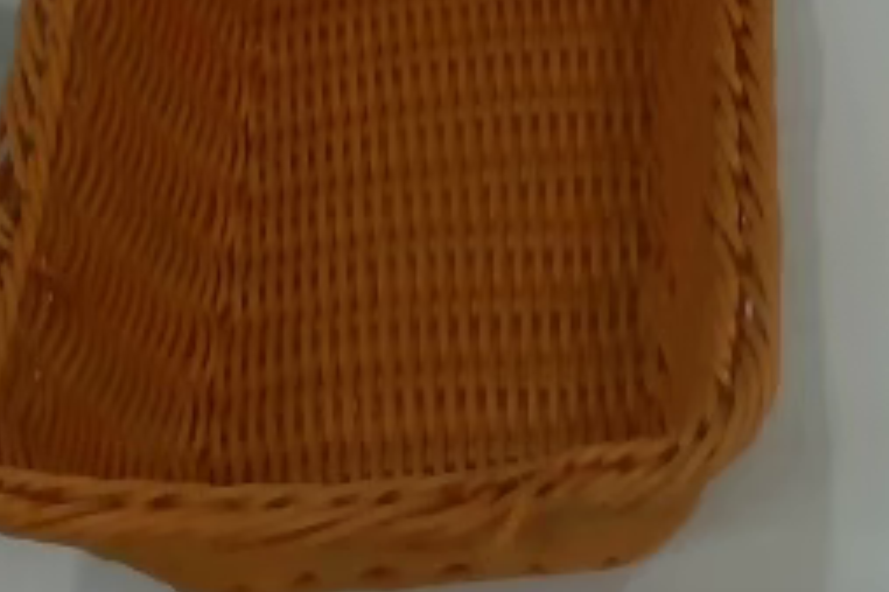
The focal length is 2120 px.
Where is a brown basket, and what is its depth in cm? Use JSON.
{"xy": [372, 281], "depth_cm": 56.9}
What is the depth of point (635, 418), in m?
0.54
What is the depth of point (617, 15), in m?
0.61
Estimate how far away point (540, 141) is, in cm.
58.7
